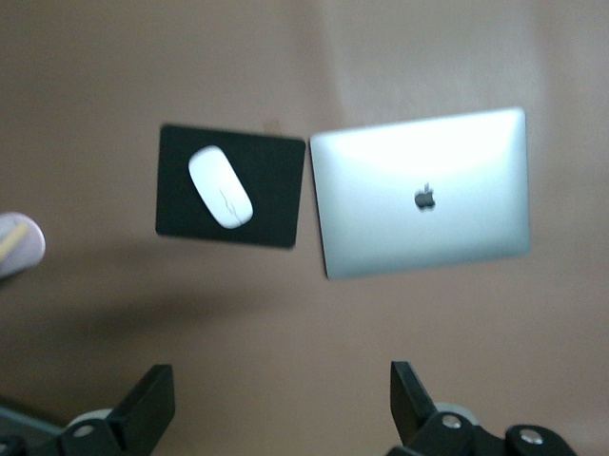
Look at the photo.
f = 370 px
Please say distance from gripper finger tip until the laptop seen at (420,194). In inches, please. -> 16.5
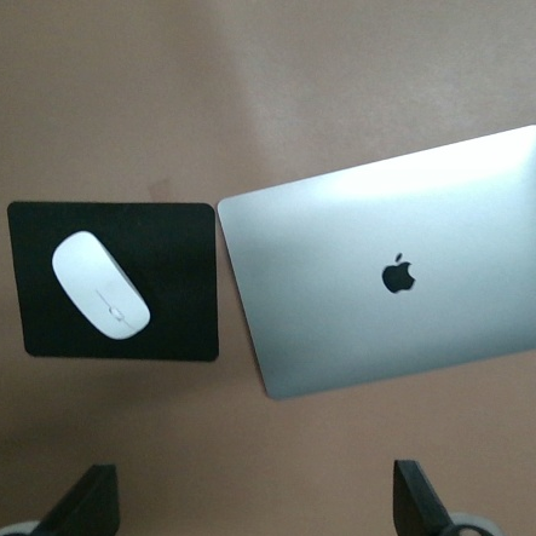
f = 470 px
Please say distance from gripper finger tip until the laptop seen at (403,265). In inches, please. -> 12.7
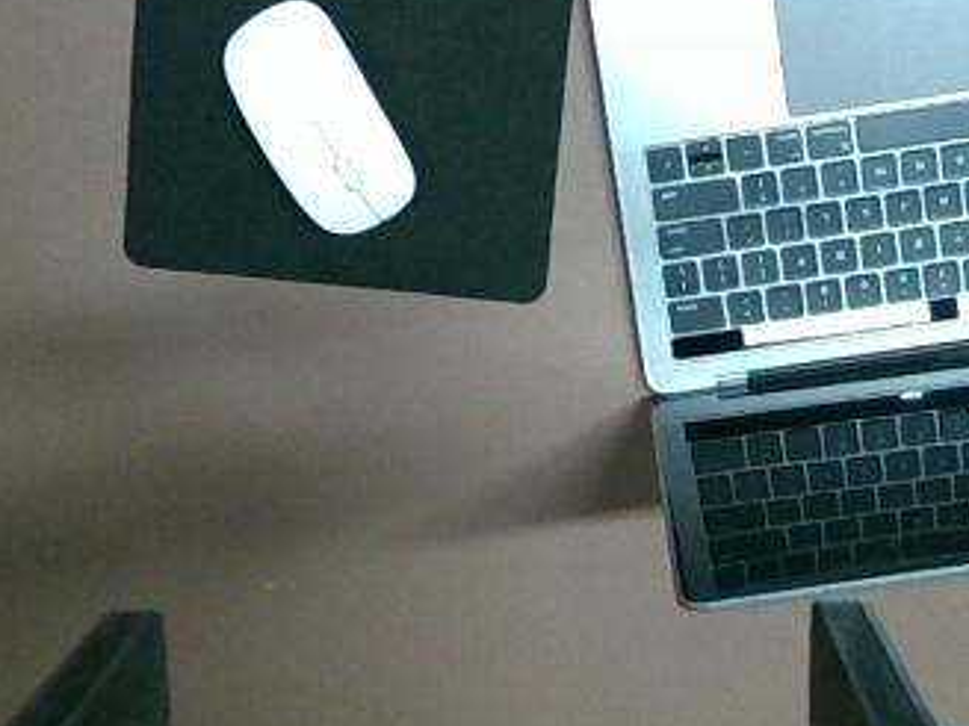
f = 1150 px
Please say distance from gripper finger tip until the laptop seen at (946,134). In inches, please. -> 16.8
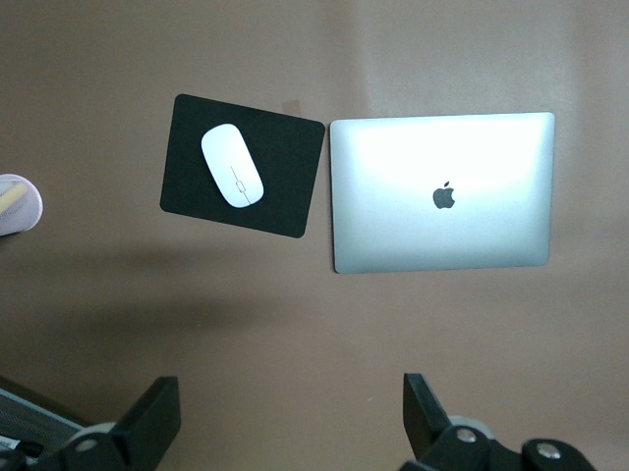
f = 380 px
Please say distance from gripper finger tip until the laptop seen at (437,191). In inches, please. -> 16.5
